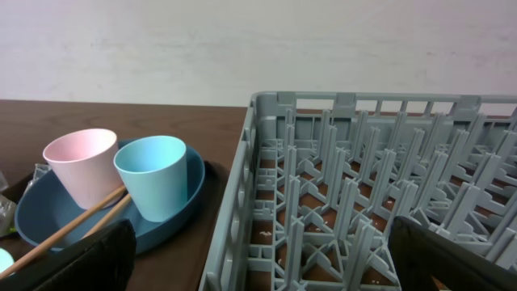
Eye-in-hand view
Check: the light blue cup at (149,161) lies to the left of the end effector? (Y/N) Y
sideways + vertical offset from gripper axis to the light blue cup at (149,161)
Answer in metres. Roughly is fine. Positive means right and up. [-0.13, -0.08]
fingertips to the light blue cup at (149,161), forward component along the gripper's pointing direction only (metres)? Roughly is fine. 0.21
